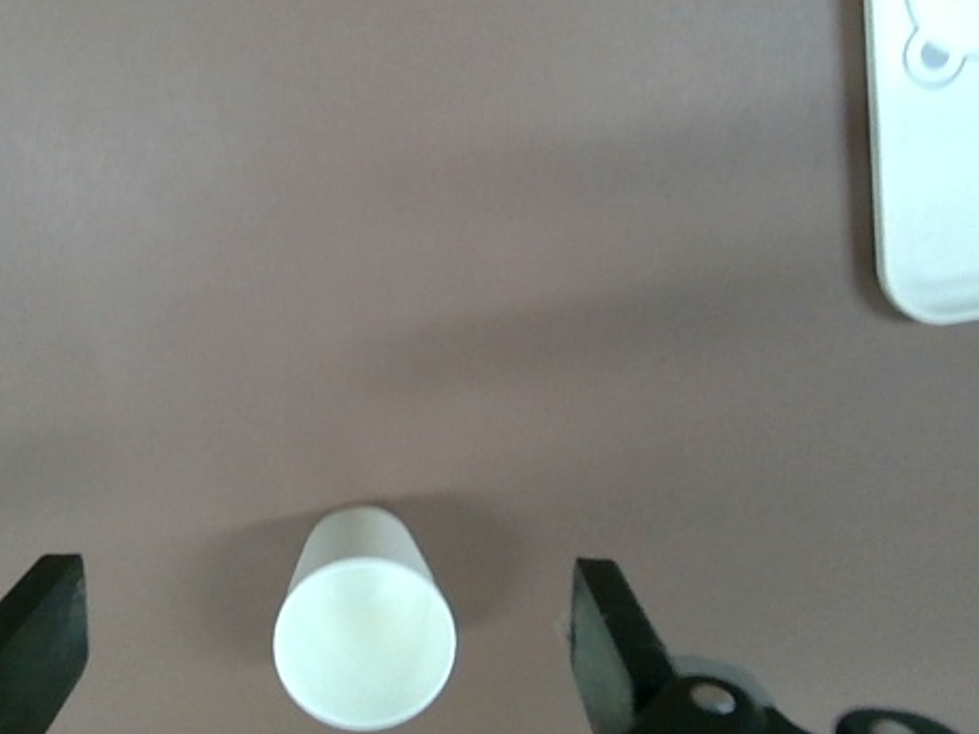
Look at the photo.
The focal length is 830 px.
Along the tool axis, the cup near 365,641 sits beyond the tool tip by 0.173 meters.
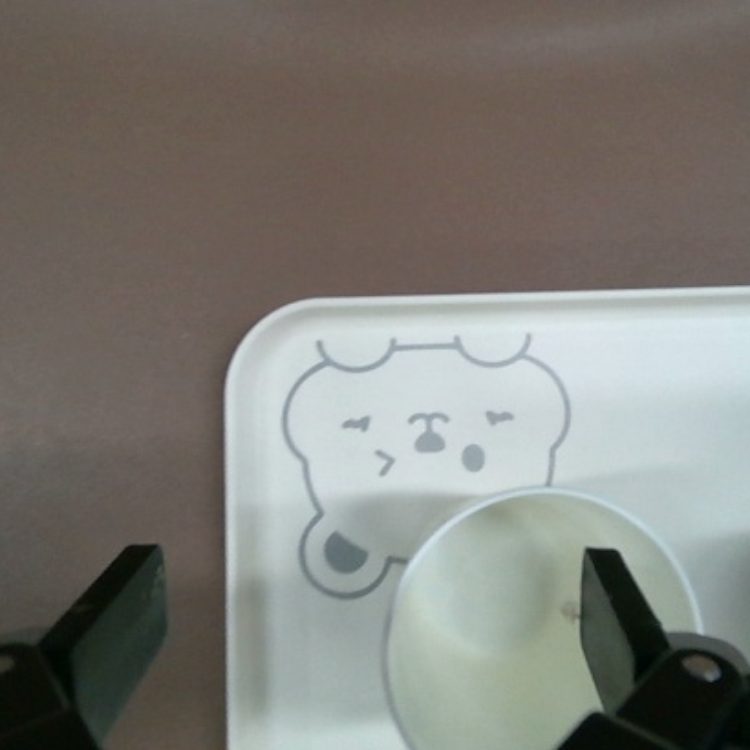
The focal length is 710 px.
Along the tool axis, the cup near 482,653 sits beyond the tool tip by 0.070 meters.
